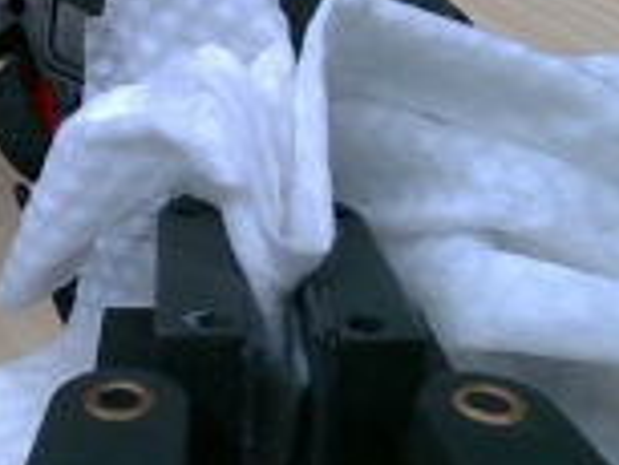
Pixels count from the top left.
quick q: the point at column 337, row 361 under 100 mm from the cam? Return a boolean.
True
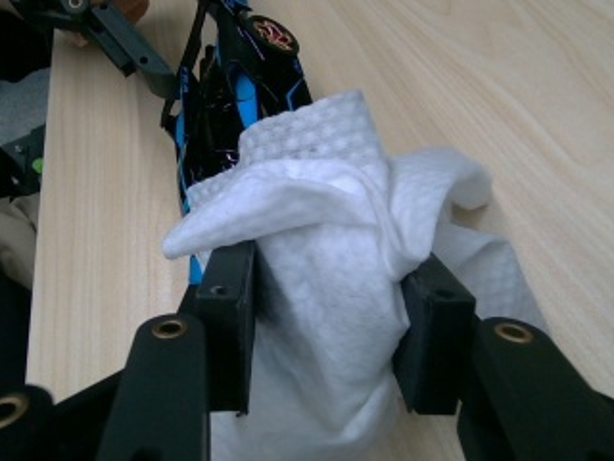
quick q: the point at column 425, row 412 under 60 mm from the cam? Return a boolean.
False
